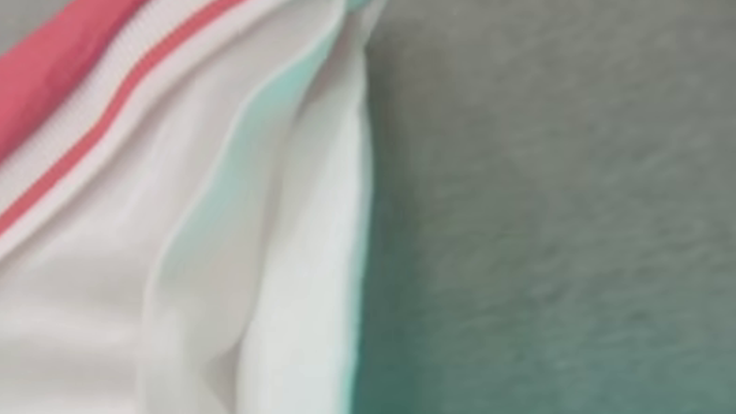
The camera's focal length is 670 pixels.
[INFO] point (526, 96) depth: 0.131 meters
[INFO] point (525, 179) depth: 0.120 meters
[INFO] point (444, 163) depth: 0.126 meters
